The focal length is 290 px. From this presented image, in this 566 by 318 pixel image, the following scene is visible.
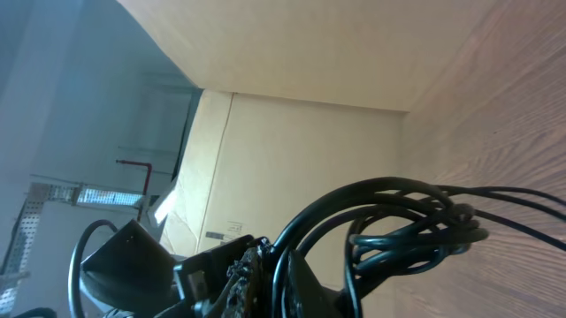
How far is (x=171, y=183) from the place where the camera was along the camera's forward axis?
130.10 inches

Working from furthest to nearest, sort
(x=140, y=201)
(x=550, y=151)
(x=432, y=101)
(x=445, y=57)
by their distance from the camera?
(x=140, y=201), (x=432, y=101), (x=445, y=57), (x=550, y=151)

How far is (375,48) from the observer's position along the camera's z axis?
64.7cm

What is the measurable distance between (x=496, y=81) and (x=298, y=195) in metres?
0.674

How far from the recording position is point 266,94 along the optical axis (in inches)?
39.19

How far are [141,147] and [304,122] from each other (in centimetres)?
275.9

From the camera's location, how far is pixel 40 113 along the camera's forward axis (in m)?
2.115

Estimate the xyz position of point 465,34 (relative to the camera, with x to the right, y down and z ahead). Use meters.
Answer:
(0.365, -0.243, 0.560)

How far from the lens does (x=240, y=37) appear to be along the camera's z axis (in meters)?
0.692

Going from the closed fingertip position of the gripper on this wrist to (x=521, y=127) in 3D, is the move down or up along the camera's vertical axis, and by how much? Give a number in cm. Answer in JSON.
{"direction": "up", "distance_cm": 7.5}

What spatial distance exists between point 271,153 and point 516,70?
756 millimetres

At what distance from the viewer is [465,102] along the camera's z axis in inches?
21.76

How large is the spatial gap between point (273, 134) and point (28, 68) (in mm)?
2080

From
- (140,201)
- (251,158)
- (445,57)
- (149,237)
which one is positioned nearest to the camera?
(149,237)

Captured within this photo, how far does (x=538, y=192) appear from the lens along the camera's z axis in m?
0.341

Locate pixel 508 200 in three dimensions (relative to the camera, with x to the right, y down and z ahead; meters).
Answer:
(0.308, 0.058, 0.382)

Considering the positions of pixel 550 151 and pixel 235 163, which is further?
pixel 235 163

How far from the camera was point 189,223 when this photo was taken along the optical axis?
104.9 centimetres

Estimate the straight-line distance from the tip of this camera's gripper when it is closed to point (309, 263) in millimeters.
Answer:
930

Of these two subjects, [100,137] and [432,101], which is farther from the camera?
[100,137]

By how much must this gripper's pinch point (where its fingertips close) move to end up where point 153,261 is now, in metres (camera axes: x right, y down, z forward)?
(-0.105, 0.051, 0.141)

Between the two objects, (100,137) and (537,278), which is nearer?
(537,278)

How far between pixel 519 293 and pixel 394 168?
0.646m

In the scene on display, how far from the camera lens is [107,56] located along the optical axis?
8.851ft

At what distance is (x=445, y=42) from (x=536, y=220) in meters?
0.404

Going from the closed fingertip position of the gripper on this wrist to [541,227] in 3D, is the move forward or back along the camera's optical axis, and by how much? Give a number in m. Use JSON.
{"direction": "forward", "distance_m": 0.237}

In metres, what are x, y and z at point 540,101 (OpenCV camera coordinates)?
(0.322, -0.070, 0.351)
